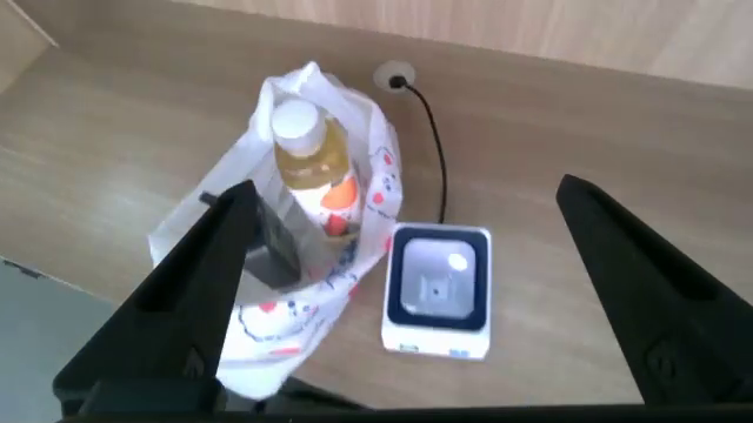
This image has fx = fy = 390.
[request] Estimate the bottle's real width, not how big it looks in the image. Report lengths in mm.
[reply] about 59 mm
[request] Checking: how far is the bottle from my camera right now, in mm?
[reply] about 305 mm
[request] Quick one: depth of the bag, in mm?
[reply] about 304 mm
